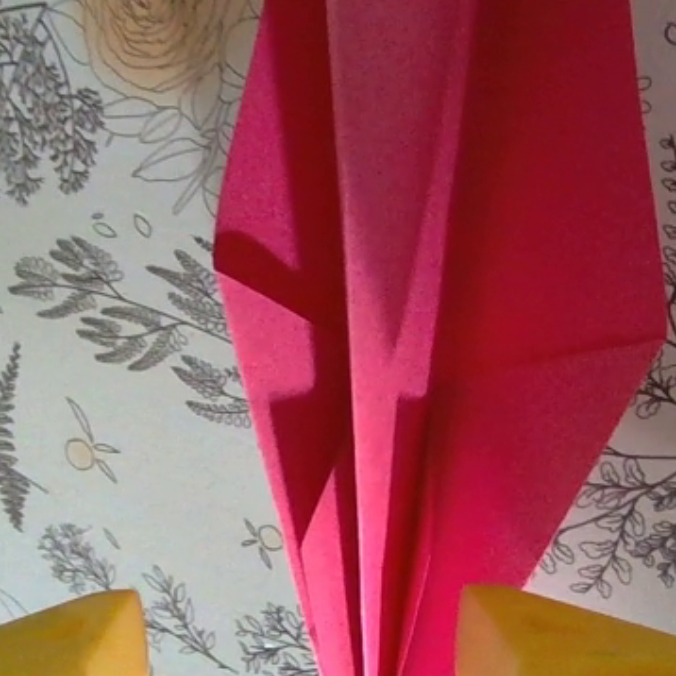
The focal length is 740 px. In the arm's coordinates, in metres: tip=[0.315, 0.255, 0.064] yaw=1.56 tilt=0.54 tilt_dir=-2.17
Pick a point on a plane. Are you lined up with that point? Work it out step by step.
Plane: pixel (439, 250)
Where the gripper would land: (350, 570)
Offset right in the image ≈ 0.011 m
Offset up in the image ≈ 0.046 m
Image right, in the arm's axes = (cos(yaw), sin(yaw)) = (cos(1.56), sin(1.56)) = (0.011, 1.000)
Image up, in the arm's axes = (-sin(yaw), cos(yaw)) = (-1.000, 0.011)
Move = offset right × image right + offset up × image up = 0.011 × (0.011, 1.000) + 0.046 × (-1.000, 0.011) = (-0.046, 0.012) m
Goal = tip + move = (0.315, 0.255) + (-0.046, 0.012) = (0.269, 0.267) m
Distance to move = √((-0.046)² + 0.012²) = 0.048 m
Lined up (within 0.02 m)? 0.048 ≥ 0.02, so no
